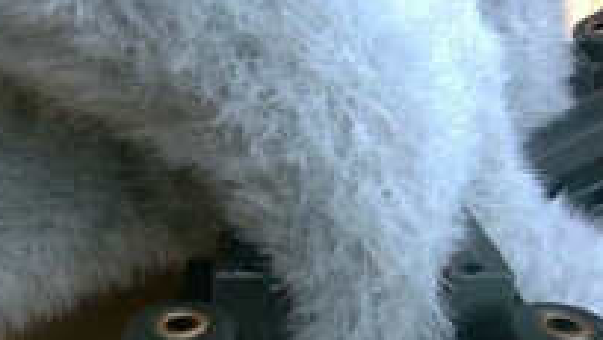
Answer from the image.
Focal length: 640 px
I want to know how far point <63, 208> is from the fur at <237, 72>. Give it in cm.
4.1
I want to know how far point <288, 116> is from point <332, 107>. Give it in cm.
0.5
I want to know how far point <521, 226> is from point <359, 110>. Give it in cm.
4.2
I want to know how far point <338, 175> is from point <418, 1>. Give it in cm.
2.8
